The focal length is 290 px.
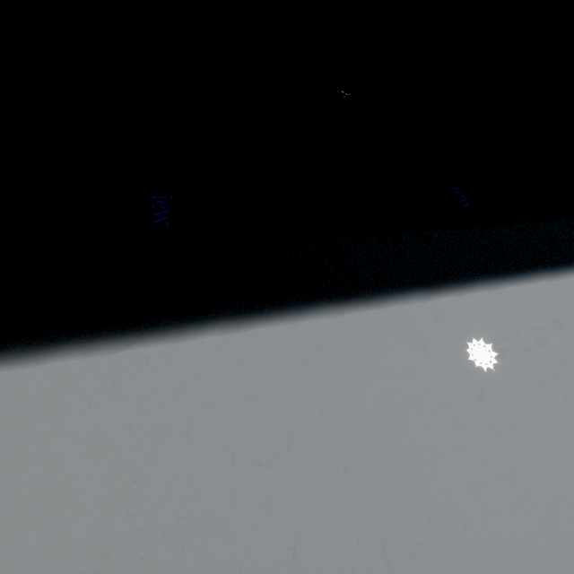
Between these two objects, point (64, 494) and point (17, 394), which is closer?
point (64, 494)

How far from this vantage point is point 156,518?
3.73 feet

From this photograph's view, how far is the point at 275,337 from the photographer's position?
161 cm

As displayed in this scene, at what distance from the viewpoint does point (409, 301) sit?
1.93 m

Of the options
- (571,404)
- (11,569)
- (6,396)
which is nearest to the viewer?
(11,569)

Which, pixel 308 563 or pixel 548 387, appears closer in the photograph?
pixel 308 563

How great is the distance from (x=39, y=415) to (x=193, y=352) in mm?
668

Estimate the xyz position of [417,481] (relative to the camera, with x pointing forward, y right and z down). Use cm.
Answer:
(139, 63, 94)

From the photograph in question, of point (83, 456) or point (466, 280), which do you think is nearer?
point (83, 456)

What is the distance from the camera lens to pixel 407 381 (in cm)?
164

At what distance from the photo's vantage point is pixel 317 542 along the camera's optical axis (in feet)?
3.94

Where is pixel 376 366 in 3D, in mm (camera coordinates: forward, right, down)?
(1652, 514, 457)

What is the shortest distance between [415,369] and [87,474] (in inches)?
66.1

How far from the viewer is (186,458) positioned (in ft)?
4.14

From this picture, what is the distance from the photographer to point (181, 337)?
5.01 feet

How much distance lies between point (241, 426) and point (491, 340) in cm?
169

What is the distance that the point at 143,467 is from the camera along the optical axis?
1.22 m

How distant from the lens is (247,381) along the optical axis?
147 cm

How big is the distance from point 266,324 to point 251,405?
44cm

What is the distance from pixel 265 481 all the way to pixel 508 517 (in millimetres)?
1208

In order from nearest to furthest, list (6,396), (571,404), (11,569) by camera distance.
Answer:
1. (11,569)
2. (6,396)
3. (571,404)

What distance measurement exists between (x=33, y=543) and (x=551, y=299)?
328cm

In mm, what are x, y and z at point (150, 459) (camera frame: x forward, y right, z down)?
(1237, -590, 744)
